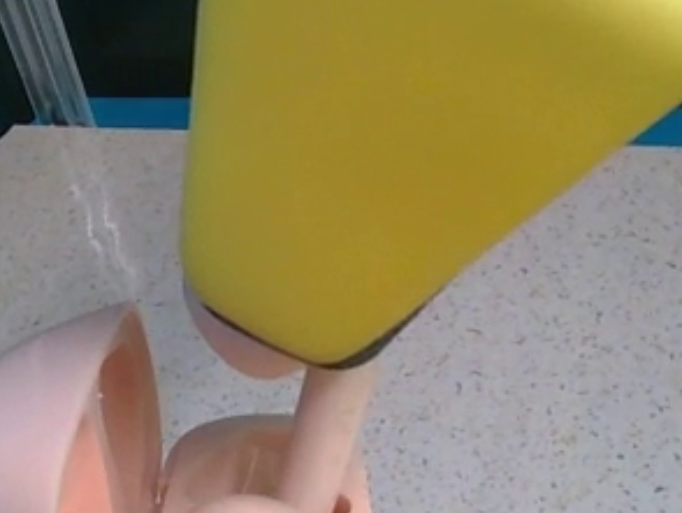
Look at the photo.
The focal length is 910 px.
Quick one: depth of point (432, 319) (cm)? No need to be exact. Roughly 51 cm from the viewpoint.
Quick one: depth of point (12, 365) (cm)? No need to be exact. Roughly 7 cm from the viewpoint.
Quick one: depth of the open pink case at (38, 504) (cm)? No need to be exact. Roughly 6 cm from the viewpoint.
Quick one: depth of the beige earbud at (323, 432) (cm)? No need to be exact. Roughly 8 cm from the viewpoint.
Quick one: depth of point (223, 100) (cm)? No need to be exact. Roughly 6 cm from the viewpoint.
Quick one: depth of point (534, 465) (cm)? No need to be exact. Roughly 42 cm from the viewpoint.
